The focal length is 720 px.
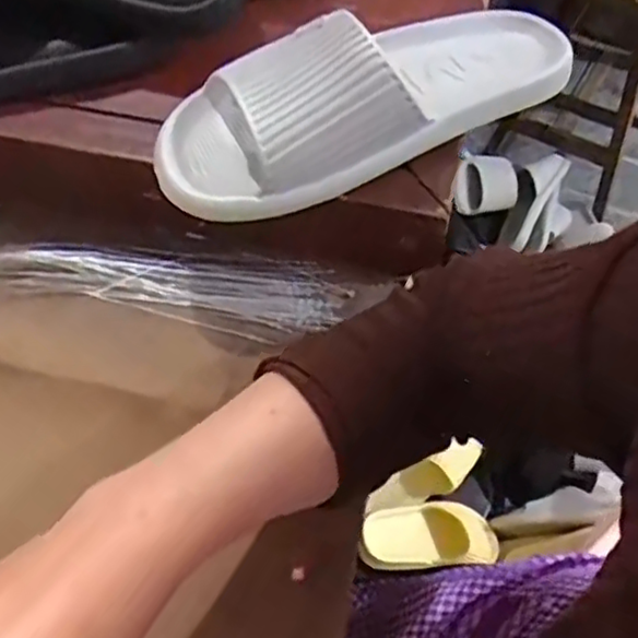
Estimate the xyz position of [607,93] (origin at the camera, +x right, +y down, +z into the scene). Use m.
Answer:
(0.703, -0.549, 1.744)

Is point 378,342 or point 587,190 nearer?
point 378,342

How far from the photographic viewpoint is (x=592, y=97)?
1.81 metres

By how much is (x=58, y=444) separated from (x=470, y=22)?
1.238 ft

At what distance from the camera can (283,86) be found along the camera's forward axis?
0.40 metres

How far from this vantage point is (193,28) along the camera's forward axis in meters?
0.48

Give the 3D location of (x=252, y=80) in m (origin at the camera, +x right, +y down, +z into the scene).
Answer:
(-0.037, -0.135, 0.405)

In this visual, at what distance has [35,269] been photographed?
1.510ft

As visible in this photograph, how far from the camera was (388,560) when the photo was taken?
3.379 ft

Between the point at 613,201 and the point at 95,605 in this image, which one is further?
the point at 613,201

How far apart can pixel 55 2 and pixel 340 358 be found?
31.6 centimetres

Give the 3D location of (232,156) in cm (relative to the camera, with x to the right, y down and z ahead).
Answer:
(-5.2, -9.6, 42.7)

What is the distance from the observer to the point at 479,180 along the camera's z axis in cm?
141.0

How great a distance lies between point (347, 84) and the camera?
0.39m

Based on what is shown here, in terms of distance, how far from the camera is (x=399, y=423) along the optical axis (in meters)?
0.35

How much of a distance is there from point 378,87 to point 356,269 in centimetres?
13.9

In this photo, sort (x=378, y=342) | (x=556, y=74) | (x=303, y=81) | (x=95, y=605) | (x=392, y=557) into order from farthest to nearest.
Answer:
(x=392, y=557), (x=556, y=74), (x=303, y=81), (x=378, y=342), (x=95, y=605)

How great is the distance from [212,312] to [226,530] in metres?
0.19

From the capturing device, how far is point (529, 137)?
4.849ft

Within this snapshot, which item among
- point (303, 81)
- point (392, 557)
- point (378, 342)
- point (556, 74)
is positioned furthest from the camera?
point (392, 557)

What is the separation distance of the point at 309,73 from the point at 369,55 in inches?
1.38

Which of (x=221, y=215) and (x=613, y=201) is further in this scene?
(x=613, y=201)

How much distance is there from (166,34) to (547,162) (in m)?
1.21
